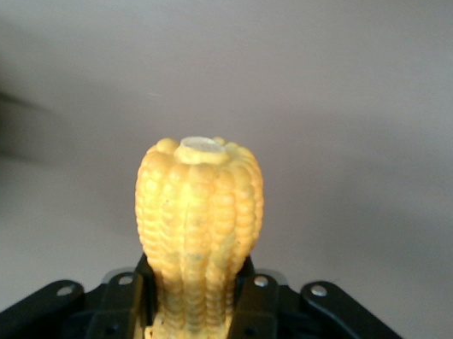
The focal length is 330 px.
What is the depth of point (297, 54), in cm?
29.5
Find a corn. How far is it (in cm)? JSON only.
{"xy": [198, 189], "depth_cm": 11.8}
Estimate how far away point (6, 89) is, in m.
0.346
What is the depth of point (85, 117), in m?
0.340
